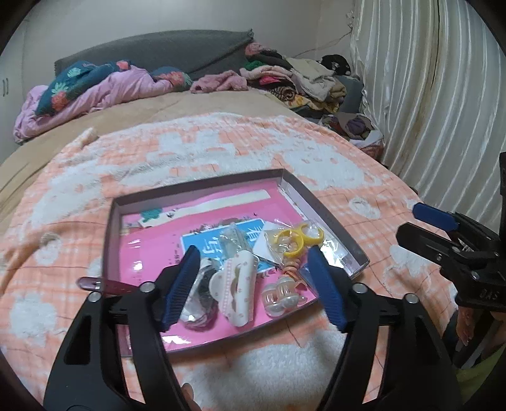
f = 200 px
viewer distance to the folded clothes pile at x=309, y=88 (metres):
1.419
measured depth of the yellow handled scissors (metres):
0.234
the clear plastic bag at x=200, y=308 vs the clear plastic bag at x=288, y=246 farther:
clear plastic bag at x=288, y=246
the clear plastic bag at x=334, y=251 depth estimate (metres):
0.235
